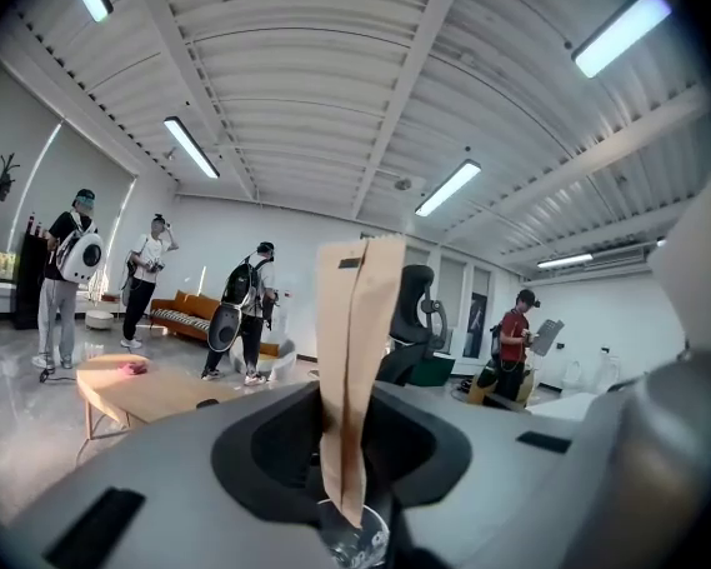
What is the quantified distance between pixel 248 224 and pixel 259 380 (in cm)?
271.6

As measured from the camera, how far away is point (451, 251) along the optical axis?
156.92 inches

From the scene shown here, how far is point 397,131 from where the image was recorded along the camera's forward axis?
1648 mm

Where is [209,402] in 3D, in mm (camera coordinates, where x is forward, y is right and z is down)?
(418, -440, 360)

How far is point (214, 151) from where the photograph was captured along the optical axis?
1.974 metres

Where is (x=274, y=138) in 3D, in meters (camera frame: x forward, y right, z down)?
(1.860, -0.960, -1.814)

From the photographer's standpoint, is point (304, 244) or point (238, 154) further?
point (304, 244)

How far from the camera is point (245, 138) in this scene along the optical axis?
1.826 meters

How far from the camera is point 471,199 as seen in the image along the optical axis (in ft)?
8.033

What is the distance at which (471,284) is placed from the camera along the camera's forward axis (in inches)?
157.06

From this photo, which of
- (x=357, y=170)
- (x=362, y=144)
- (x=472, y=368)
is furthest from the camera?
(x=472, y=368)

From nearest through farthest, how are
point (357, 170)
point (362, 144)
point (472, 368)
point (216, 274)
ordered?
point (362, 144) → point (357, 170) → point (216, 274) → point (472, 368)

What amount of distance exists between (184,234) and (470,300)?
20.212 feet

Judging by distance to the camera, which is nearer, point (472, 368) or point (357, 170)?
point (357, 170)

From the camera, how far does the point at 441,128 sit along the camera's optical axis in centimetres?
148.1

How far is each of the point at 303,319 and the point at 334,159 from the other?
99.85 inches

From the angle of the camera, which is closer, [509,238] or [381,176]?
[381,176]

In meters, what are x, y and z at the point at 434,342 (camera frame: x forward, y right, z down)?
(0.440, 0.196, 0.141)

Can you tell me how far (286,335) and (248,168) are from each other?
9.060ft

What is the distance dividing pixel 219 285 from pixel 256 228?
4.136 ft

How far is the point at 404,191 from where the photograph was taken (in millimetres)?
2627

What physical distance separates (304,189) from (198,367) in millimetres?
3067

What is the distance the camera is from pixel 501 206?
231.1 centimetres
